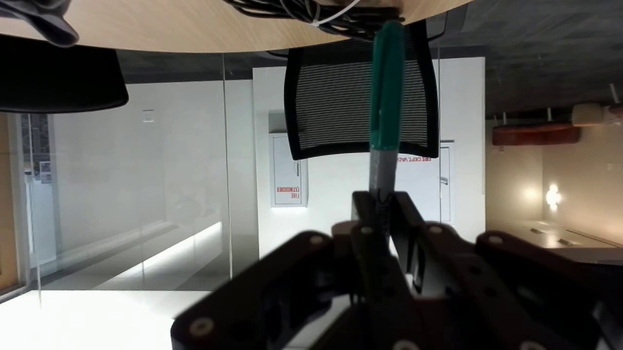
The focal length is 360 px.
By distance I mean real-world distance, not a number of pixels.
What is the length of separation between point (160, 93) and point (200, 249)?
1.838 metres

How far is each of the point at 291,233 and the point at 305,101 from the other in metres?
2.755

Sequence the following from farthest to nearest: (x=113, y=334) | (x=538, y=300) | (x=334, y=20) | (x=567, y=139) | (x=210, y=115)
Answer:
(x=567, y=139)
(x=210, y=115)
(x=113, y=334)
(x=334, y=20)
(x=538, y=300)

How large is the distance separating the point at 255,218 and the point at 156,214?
1157 mm

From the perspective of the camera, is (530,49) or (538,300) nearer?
(538,300)

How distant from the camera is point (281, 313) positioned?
10.2 cm

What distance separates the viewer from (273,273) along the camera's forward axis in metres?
0.103

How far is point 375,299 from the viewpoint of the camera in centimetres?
8.6

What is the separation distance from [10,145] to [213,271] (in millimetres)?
2550

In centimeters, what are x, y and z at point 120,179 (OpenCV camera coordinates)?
(-222.4, 4.2, 409.6)

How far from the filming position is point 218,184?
4.016m

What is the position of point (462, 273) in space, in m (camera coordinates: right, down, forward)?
(0.040, 0.026, 0.096)

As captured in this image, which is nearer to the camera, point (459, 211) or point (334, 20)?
point (334, 20)

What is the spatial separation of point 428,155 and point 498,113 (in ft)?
18.880

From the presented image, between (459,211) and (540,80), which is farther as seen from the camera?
(540,80)

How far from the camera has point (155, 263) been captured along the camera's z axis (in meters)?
4.092

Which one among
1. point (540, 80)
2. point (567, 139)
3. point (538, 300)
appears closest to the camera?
point (538, 300)

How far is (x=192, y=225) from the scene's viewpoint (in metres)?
4.061

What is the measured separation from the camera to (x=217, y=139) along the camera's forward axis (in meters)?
3.999

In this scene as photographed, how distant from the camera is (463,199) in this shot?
3564 millimetres

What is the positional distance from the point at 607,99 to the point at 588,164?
0.901 m

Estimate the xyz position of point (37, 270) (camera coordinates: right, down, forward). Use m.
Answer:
(-3.018, 1.024, 3.886)

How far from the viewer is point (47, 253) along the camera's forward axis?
13.325ft
